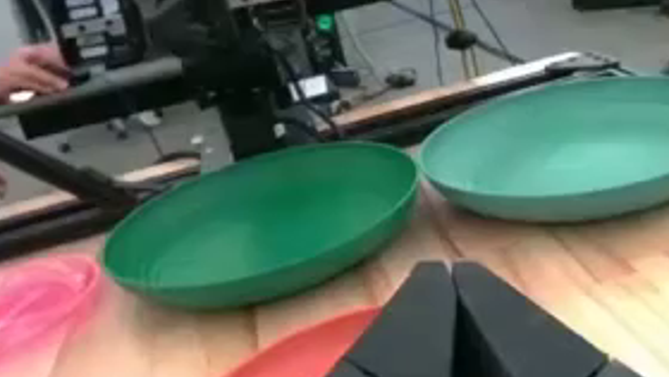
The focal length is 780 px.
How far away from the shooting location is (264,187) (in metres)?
0.69

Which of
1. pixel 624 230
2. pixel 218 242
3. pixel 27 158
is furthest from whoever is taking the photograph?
pixel 27 158

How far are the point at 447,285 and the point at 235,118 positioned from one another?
26.10 inches

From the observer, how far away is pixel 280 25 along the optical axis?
1.899 feet

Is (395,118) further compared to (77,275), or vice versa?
(395,118)

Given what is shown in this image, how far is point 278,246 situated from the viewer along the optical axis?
61.6cm

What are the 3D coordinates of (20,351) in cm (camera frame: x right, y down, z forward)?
(-22.2, 11.6, 57.0)

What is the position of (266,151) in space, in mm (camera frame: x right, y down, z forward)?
(-64, -36, 752)

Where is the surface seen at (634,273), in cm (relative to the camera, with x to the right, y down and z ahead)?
(18.2, 5.1, 45.7)

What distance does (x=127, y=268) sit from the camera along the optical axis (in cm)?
59.6

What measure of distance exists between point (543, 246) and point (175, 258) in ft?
0.95

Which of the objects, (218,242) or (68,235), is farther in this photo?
(68,235)

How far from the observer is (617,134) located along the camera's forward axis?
0.63m

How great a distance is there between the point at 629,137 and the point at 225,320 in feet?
1.15

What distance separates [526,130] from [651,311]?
274mm

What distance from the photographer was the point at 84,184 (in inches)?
29.85

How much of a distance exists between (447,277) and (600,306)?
370 millimetres

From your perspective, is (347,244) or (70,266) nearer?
(347,244)

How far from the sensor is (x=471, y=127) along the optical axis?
67.0 cm

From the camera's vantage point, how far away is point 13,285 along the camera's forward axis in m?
0.67

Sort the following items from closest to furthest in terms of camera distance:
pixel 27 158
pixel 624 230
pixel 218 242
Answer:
1. pixel 624 230
2. pixel 218 242
3. pixel 27 158

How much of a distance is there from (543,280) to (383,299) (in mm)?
103

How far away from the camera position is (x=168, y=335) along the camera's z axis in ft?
1.75
